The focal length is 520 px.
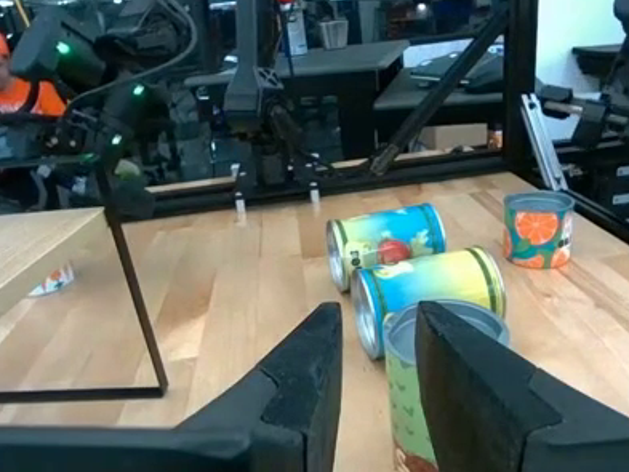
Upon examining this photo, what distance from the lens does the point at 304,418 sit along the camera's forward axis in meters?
0.061

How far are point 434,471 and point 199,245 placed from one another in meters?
0.442

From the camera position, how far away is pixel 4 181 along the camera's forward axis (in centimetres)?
270.7

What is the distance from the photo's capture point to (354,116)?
110.6cm

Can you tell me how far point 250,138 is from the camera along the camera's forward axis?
0.723m

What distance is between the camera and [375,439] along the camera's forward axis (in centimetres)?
31.7

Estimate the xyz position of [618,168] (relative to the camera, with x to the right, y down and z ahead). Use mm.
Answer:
(455, -100, 757)

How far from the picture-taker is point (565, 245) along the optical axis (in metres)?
0.483

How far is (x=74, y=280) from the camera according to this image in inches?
23.20

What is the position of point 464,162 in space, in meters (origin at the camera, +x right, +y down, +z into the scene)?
(0.229, -0.112, 0.780)

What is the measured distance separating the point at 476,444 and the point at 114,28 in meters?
0.565

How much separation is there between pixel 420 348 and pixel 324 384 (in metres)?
0.033

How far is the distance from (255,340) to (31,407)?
0.565ft

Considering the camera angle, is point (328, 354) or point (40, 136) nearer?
point (328, 354)

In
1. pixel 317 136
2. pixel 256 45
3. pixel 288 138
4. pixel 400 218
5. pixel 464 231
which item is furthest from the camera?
pixel 317 136

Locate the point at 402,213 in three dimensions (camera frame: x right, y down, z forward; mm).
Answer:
(83, -21, 485)

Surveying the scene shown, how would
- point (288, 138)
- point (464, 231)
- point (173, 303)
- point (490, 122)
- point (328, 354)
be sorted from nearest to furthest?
1. point (328, 354)
2. point (173, 303)
3. point (464, 231)
4. point (288, 138)
5. point (490, 122)

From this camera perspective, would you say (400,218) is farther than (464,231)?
No

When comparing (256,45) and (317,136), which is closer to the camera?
(256,45)

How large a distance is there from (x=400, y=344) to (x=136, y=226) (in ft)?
1.823

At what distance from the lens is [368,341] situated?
1.280 feet

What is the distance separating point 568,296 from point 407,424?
0.802 ft

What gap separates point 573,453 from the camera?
49mm
